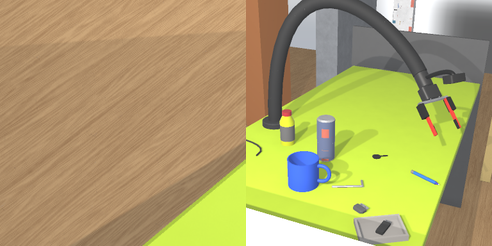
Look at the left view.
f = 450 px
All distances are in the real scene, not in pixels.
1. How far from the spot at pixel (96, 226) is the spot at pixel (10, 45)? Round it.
Roughly 50 centimetres
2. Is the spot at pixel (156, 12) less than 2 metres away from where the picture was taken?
Yep
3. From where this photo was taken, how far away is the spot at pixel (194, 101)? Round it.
Roughly 106 centimetres
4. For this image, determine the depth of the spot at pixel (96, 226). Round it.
Roughly 104 centimetres
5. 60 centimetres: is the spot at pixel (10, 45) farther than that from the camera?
Yep
